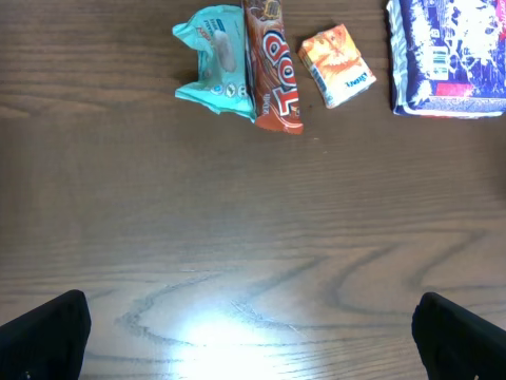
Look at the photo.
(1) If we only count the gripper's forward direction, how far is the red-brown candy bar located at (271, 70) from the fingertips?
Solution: 28.4 cm
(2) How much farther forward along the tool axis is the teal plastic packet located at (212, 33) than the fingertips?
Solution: 28.7 cm
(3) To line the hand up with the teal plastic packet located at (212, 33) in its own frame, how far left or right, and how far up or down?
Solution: 3.5 cm left, then 6.4 cm up
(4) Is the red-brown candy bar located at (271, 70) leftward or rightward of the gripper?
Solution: Right
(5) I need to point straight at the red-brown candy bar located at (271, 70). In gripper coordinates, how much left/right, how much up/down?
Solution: 2.2 cm right, then 3.0 cm up
